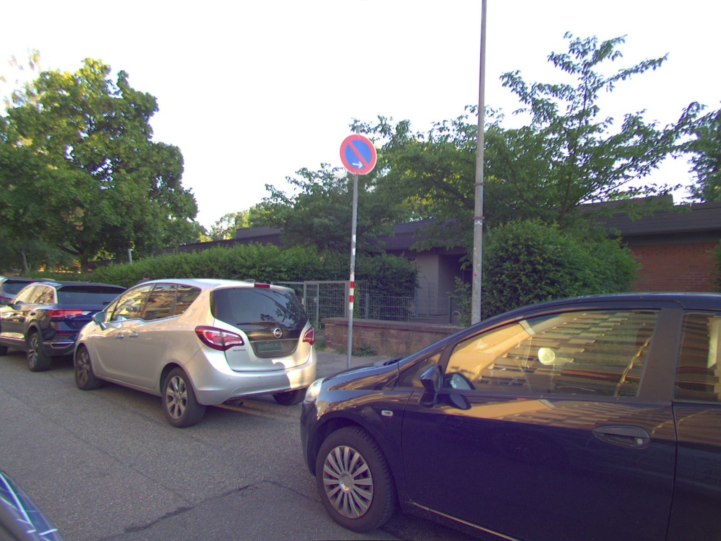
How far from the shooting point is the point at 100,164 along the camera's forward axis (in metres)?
22.9

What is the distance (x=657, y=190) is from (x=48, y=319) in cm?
1255

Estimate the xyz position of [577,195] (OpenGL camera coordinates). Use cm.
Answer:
(495, 164, -1013)

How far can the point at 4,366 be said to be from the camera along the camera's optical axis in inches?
325

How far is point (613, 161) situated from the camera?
9102mm

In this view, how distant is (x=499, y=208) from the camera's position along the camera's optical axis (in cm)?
1079

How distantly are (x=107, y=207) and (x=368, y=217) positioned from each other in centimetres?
1220

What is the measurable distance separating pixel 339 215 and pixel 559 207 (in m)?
7.52

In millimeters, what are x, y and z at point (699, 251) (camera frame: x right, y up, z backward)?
(10727, 591, -14032)

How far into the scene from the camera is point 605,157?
32.0ft

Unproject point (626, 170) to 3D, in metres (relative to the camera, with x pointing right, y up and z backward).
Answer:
(5.47, 2.00, -9.16)

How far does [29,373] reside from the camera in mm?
7607

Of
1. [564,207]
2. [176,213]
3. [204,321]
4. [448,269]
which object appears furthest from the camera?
[176,213]

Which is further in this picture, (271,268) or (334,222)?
(334,222)

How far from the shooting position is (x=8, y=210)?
68.5 ft

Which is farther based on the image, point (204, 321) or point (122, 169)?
point (122, 169)

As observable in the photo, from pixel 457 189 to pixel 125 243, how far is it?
63.9ft

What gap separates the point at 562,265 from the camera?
7.95 m

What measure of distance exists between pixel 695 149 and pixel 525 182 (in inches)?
141

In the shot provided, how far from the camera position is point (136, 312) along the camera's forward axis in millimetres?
5740

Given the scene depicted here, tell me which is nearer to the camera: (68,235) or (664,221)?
(664,221)

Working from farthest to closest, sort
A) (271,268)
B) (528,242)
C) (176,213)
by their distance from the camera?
(176,213) → (271,268) → (528,242)

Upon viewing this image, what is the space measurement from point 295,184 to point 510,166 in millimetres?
8821
